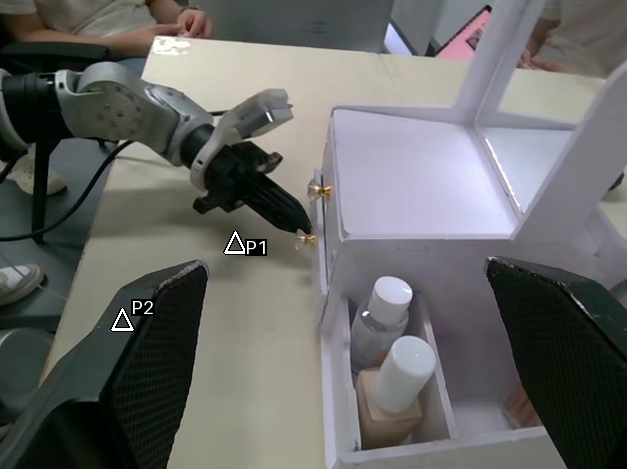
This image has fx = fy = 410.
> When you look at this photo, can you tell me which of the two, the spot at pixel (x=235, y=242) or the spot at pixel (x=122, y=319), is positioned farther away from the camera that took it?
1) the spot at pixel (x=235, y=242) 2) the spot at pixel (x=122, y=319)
1) the spot at pixel (x=235, y=242)
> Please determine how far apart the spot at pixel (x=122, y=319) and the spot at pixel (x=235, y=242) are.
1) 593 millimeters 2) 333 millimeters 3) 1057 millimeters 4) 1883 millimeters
2) 333 millimeters
